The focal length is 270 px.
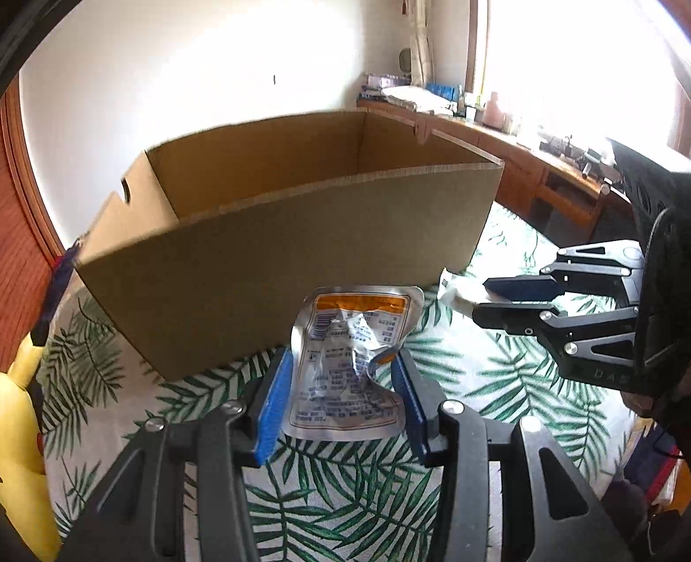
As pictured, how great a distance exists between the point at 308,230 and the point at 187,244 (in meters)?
0.062

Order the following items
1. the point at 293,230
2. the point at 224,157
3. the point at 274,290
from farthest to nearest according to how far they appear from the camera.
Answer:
the point at 224,157
the point at 274,290
the point at 293,230

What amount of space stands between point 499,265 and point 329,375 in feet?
0.865

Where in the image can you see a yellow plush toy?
(20, 434)

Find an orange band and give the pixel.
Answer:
(361, 304)

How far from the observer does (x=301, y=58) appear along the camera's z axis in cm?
140.9

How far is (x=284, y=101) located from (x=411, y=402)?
81.16 inches

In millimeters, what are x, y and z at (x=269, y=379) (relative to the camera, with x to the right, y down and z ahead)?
(-26, 34, 88)

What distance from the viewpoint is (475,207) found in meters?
0.201

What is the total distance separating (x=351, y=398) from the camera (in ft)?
0.327

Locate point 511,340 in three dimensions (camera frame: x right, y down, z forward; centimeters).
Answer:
(15.1, 5.3, 20.8)

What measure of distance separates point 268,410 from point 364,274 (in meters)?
0.128

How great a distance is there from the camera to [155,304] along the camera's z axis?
0.391 ft

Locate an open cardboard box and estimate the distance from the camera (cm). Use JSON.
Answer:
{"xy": [301, 239], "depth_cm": 14.1}

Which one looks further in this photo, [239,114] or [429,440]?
[239,114]

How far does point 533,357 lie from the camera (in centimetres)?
19.3

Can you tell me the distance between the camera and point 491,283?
16.6 centimetres

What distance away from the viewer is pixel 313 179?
365 mm

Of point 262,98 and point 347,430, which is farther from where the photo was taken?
point 262,98

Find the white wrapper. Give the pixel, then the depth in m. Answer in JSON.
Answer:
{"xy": [456, 293], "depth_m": 0.165}

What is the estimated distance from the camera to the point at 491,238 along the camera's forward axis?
12.68 inches
